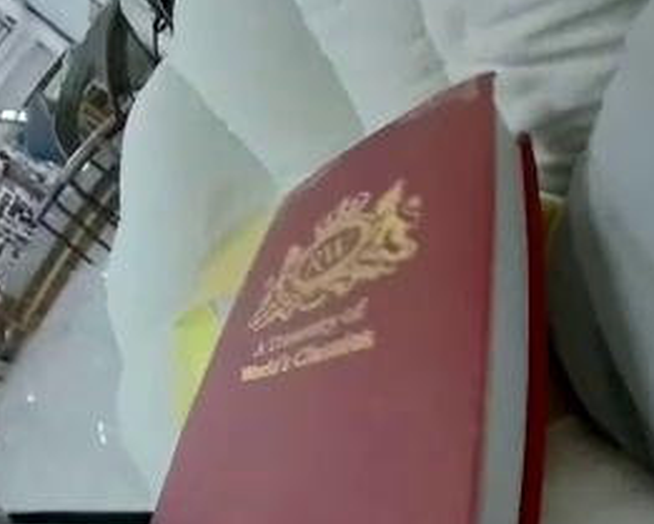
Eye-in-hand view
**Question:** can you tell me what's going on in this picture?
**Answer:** a red hardcover with gold lettering and a gold emblem is seen up close against puffy white material, with a cluttered room in the background at the left.

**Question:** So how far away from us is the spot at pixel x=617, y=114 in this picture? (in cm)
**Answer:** 13.8 cm

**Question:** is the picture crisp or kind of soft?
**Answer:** kind of soft and blurry

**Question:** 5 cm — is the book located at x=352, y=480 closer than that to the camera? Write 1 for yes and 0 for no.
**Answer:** 0

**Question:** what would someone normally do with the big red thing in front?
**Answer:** read it

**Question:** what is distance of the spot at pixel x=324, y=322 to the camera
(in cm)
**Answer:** 11.7 cm

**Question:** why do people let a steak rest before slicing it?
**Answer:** resting helps the meat hold on to its juices when you cut it.

